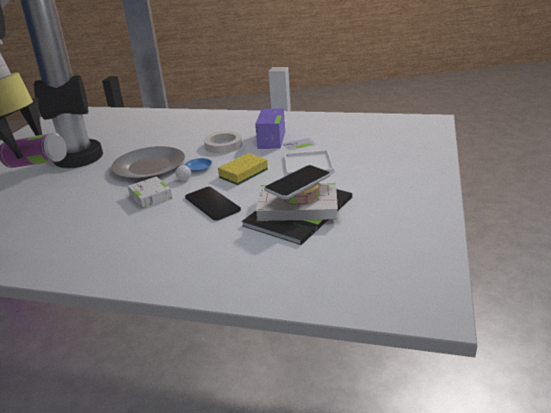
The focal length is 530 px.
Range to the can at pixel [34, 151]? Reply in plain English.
About 0.98 m.
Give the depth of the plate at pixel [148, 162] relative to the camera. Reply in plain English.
Estimated at 1.47 m.
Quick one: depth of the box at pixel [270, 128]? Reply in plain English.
Looks like 1.47 m.
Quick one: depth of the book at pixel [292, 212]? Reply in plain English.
That's 1.12 m.
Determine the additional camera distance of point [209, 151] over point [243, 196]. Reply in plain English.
Point [209, 151] is 0.24 m farther back.
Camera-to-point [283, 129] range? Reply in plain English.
Its depth is about 1.56 m.
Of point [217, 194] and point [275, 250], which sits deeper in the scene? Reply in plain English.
Point [217, 194] is the farther one.
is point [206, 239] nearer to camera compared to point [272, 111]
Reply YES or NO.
YES
